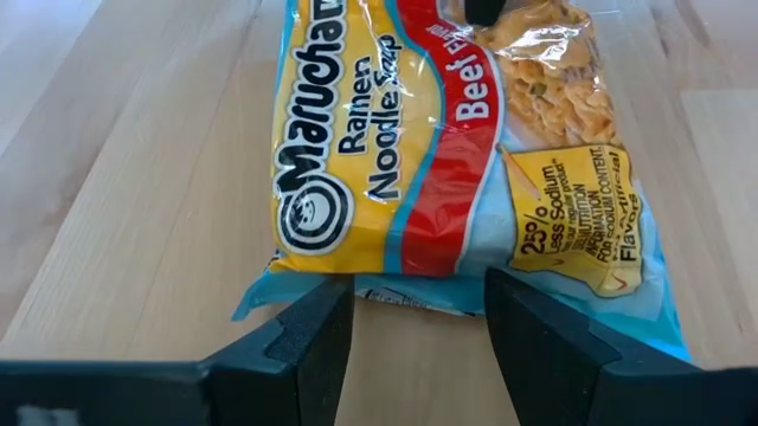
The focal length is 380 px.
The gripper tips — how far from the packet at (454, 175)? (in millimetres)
32

